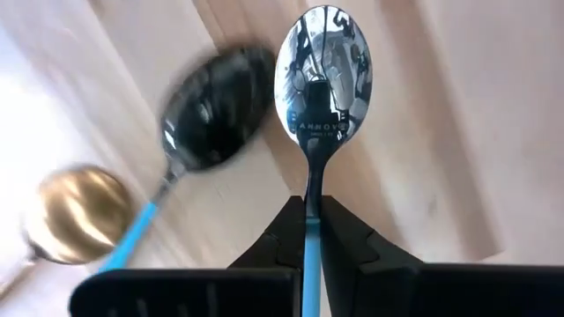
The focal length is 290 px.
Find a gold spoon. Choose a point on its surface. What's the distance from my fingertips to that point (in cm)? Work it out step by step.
Where the fingertips would meet: pixel (310, 210), depth ~ 11.0 cm
Gold spoon: pixel (79, 215), depth ~ 16.2 cm
Forward = object depth - fingertip depth = 16.2 - 11.0 = 5.2 cm
Right of the fingertips ~ -12.7 cm
Down from the fingertips ~ 1.2 cm
Straight-line distance = sqrt(forward**2 + right**2 + down**2) = sqrt(5.2**2 + (-12.7)**2 + 1.2**2) = 13.8 cm
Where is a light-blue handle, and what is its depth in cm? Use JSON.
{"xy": [312, 254], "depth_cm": 9.4}
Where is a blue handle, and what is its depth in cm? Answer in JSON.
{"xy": [129, 240], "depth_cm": 16.5}
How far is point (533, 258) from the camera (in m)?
0.155
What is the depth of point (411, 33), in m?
0.126
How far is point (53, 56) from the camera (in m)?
0.138
